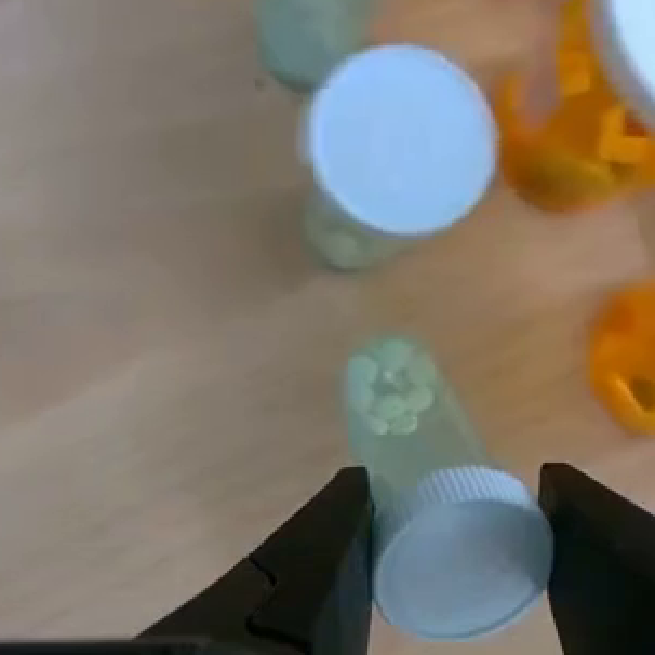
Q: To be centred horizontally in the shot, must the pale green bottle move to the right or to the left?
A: left
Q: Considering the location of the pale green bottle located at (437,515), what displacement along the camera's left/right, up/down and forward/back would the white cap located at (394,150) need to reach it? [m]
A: 0.006 right, 0.049 down, 0.005 back
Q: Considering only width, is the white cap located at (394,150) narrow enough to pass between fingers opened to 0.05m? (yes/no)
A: yes
